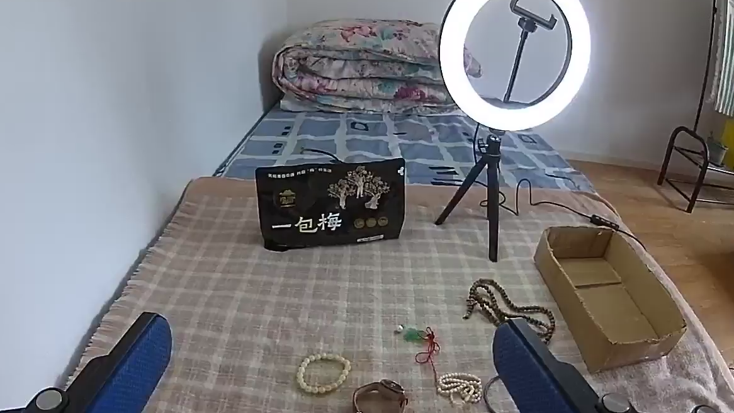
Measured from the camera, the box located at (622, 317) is 45 cm away.
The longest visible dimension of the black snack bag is 24 cm.
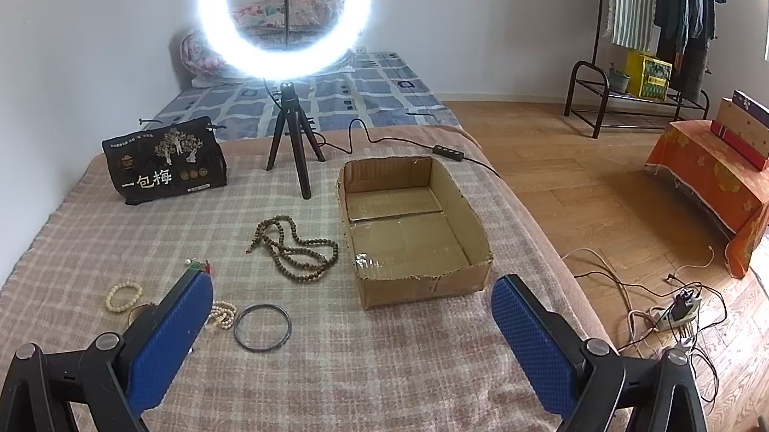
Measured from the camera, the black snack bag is 58 cm away.
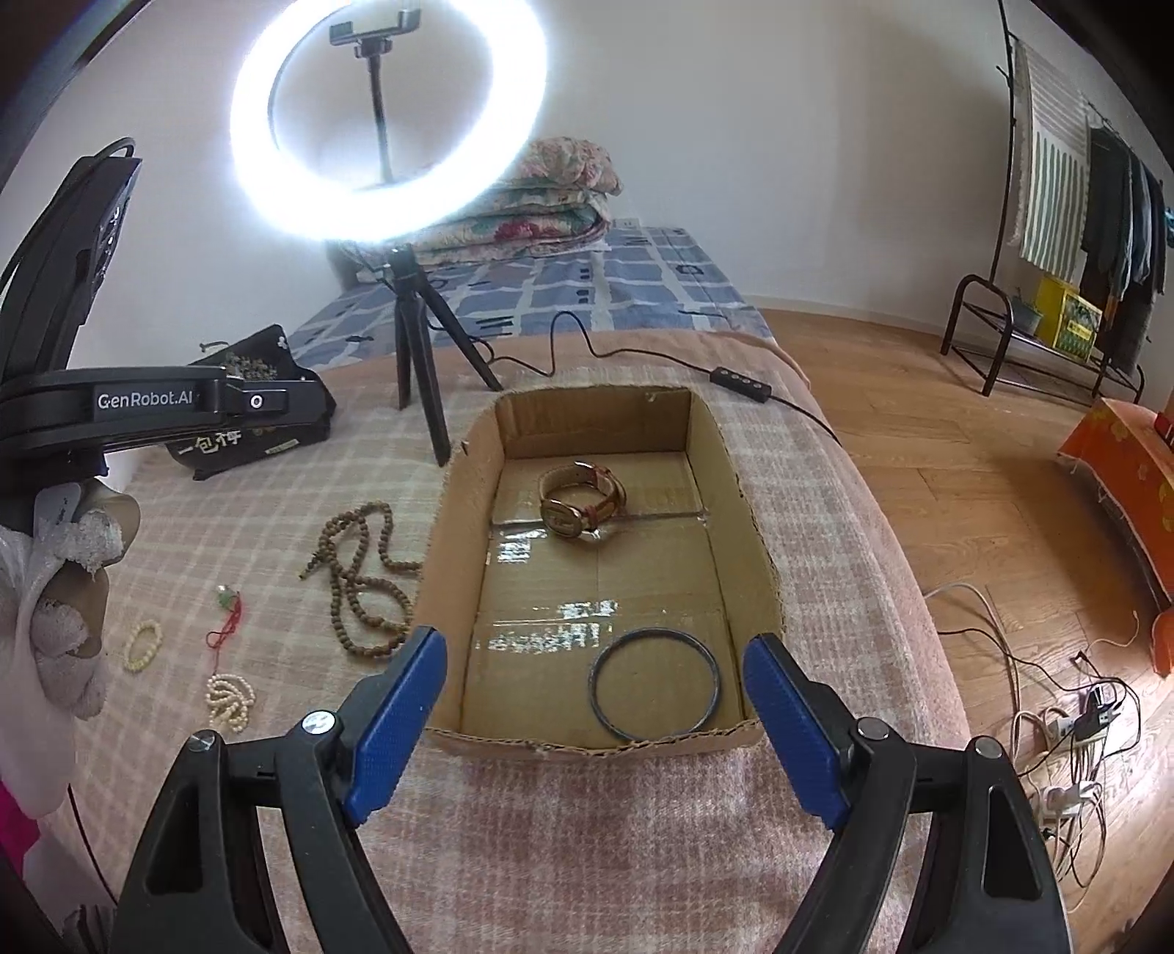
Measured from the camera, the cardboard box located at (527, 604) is 28 cm away.
